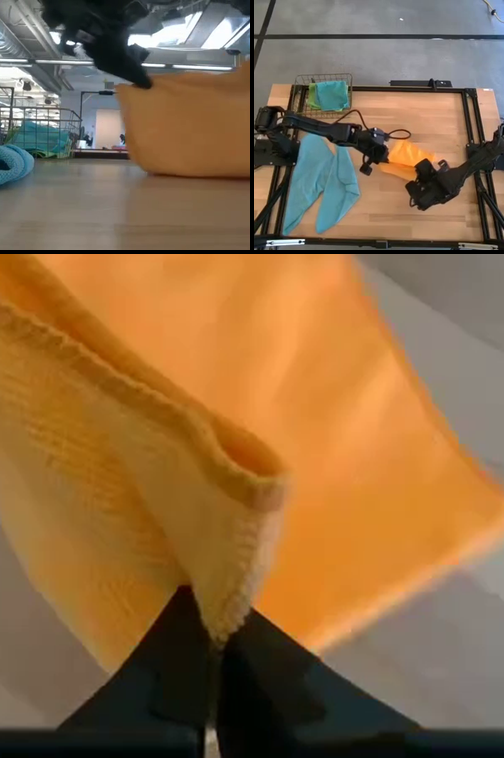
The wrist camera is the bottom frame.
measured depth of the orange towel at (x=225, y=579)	9 centimeters
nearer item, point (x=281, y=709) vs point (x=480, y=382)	point (x=281, y=709)
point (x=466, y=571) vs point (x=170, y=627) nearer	point (x=170, y=627)
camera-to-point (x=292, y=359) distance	24 centimeters
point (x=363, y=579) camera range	23 centimeters
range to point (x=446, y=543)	24 centimeters
